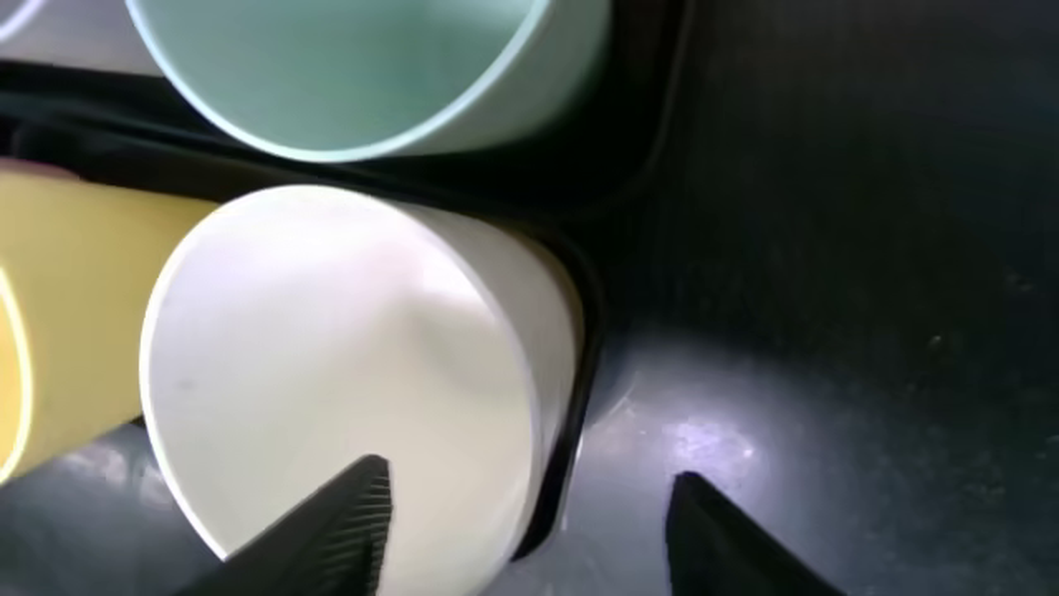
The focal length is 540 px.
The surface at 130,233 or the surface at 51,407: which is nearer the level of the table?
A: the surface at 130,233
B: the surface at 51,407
A
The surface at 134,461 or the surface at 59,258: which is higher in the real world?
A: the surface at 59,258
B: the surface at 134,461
A
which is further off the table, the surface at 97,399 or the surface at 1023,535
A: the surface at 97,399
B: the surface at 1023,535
A
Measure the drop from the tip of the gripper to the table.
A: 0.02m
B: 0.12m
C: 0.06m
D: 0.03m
C
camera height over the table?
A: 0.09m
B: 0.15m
B
